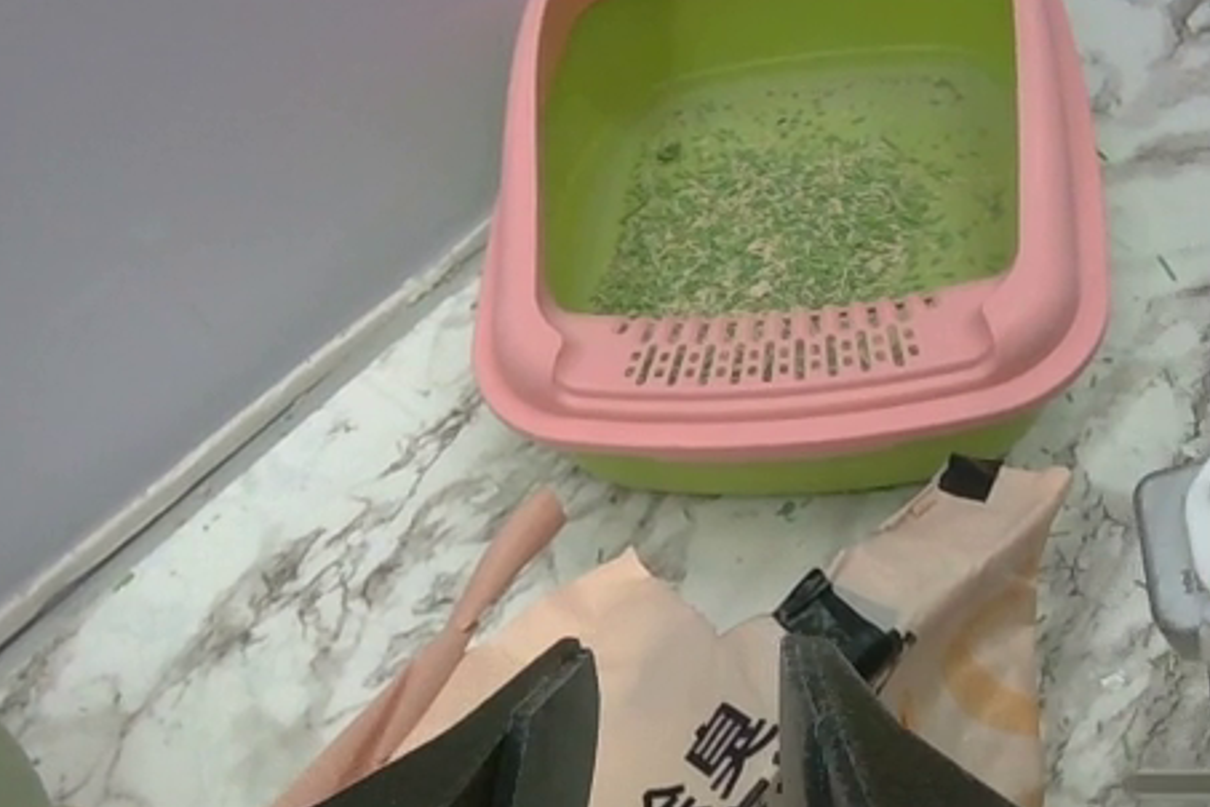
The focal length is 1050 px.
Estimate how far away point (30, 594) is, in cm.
56.1
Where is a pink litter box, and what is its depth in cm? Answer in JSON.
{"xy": [799, 233], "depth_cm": 57.9}
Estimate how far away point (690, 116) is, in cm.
65.5
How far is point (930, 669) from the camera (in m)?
0.32
